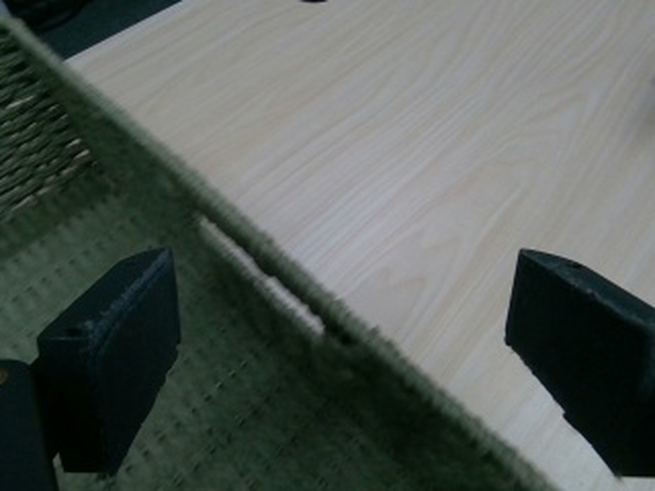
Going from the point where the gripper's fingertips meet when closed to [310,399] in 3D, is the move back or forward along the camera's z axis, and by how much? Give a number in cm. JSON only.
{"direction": "forward", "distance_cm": 12.5}

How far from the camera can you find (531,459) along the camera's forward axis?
0.232m

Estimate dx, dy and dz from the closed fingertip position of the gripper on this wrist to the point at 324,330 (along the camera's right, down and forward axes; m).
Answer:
(-0.005, 0.023, 0.046)

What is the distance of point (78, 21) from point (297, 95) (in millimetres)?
1597

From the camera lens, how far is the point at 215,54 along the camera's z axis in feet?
1.308

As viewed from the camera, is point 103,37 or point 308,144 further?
point 103,37

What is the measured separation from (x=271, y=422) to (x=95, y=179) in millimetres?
211

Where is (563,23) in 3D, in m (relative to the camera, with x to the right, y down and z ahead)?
(0.230, -0.217, 0.444)

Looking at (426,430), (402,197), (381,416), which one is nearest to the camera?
(426,430)

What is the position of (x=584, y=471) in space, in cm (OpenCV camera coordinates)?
(13.0, 11.5, 23.1)

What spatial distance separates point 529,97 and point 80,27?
1.667 m

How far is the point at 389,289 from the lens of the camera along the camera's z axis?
11.00 inches

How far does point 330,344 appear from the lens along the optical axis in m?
0.166

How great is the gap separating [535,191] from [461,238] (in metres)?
0.074

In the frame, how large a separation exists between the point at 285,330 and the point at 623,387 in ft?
0.518

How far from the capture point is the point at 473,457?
0.135 meters

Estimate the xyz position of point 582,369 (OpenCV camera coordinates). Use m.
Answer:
(0.043, 0.021, 0.078)

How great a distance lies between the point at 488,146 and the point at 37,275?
1.084ft

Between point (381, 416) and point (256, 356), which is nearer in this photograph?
point (381, 416)

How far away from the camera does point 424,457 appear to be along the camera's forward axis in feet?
0.583

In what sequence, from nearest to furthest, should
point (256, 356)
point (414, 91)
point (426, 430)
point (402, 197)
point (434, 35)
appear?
1. point (426, 430)
2. point (256, 356)
3. point (402, 197)
4. point (414, 91)
5. point (434, 35)

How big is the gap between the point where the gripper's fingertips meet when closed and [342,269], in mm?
172

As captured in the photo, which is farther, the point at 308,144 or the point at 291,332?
the point at 308,144

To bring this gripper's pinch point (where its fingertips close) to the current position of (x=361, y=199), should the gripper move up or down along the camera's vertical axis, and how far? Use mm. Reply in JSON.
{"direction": "up", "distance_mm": 40}

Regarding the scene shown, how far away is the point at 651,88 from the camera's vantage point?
15.59 inches

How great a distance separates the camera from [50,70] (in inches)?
8.68

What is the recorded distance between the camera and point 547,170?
33.9 centimetres
